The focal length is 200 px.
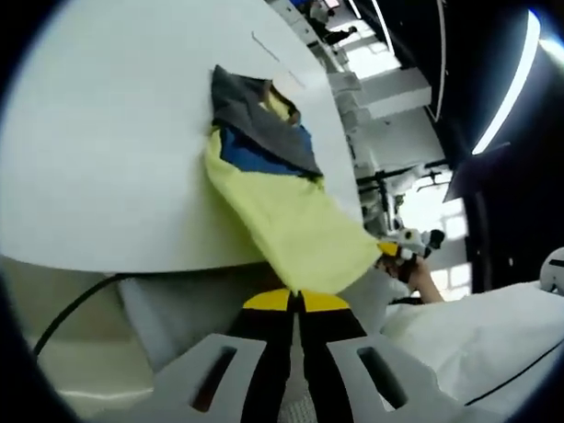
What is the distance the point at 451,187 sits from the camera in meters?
0.78

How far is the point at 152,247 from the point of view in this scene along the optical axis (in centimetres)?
15.1

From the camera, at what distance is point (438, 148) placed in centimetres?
349.3

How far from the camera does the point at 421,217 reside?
12.262ft

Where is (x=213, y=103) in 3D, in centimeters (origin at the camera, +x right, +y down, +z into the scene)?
(-10.2, -15.7, 24.3)

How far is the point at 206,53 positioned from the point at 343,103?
3.51 meters

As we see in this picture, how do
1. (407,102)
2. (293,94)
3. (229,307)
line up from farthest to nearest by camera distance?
1. (407,102)
2. (293,94)
3. (229,307)

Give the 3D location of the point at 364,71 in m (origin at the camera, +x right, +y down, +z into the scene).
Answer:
(2.246, -3.928, 4.055)

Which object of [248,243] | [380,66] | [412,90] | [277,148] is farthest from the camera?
[380,66]

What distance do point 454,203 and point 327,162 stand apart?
475.7cm

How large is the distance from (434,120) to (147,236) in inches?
224.82

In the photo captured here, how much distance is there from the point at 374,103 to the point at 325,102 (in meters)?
3.69

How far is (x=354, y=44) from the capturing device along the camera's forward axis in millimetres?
4120

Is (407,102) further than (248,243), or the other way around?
(407,102)

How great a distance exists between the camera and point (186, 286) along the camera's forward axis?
0.17 metres

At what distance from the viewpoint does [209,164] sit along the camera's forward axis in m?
0.20

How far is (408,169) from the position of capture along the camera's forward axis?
35.19 inches

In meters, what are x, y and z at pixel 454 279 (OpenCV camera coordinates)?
(4.139, 1.696, 3.145)

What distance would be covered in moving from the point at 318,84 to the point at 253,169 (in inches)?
34.01

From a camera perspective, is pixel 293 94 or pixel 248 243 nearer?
pixel 248 243

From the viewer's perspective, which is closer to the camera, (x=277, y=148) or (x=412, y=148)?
(x=277, y=148)

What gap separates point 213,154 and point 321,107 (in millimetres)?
691

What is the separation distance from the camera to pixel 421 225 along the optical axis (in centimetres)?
373.3
